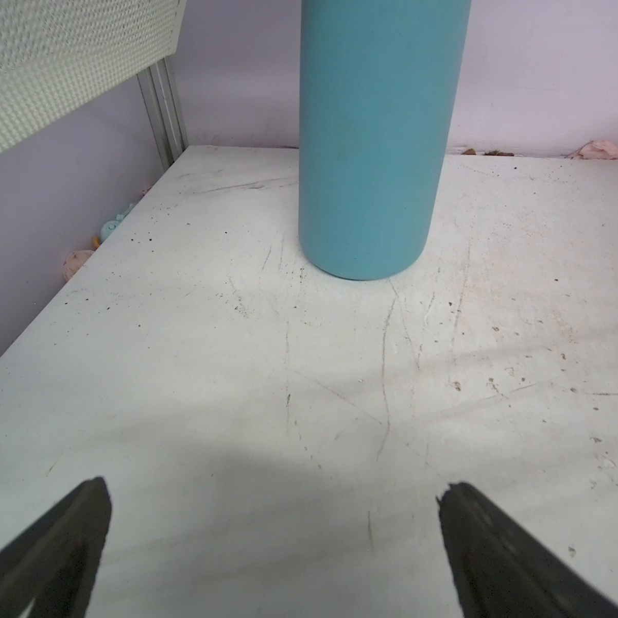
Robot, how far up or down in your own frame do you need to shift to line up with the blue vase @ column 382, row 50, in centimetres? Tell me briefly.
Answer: Go 11.5 centimeters up.
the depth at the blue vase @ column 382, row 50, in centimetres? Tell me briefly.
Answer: I'd estimate 16.5 centimeters.
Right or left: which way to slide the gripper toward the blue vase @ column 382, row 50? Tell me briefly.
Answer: right
